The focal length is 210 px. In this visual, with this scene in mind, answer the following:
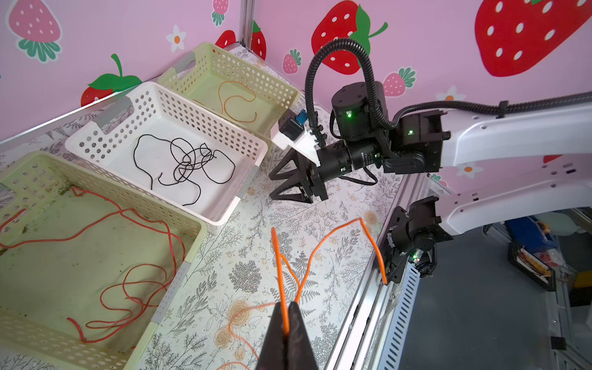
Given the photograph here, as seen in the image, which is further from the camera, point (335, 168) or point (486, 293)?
point (486, 293)

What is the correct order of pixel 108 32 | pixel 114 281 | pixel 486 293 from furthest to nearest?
pixel 486 293
pixel 108 32
pixel 114 281

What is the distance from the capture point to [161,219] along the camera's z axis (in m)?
0.400

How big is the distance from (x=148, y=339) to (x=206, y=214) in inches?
8.55

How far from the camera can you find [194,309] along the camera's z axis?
1.188 ft

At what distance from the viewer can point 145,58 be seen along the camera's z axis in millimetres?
540

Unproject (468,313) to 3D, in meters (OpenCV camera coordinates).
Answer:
(0.446, 0.271, 0.504)

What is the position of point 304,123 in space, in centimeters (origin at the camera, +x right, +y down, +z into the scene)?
(2.5, -10.0, 31.2)

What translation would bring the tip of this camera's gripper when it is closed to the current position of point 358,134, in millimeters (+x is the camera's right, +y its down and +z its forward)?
(108, -134, 216)

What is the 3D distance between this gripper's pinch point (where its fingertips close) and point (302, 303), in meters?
0.357

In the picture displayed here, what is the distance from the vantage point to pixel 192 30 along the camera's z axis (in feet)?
1.972

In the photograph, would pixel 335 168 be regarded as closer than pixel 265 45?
Yes

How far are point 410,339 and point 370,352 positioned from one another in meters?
0.103

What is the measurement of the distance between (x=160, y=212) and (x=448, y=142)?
461mm

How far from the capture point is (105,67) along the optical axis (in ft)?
1.575

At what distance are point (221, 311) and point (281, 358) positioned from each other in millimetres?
362

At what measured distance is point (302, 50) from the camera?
69.1cm

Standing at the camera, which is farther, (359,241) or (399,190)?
(399,190)

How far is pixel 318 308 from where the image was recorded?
420 mm

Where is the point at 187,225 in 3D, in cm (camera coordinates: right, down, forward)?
(-18.1, 5.3, 37.6)

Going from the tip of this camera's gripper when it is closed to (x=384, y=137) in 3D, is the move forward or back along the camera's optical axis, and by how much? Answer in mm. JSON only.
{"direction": "forward", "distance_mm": 208}

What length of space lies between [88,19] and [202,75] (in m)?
0.235

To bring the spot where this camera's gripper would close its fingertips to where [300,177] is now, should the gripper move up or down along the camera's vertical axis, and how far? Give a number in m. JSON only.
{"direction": "up", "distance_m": 0.078}

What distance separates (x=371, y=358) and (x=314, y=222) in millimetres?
275

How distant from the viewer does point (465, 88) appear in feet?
1.686

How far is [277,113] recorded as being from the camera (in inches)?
24.79

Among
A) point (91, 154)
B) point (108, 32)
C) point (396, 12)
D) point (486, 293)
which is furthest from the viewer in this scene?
point (486, 293)
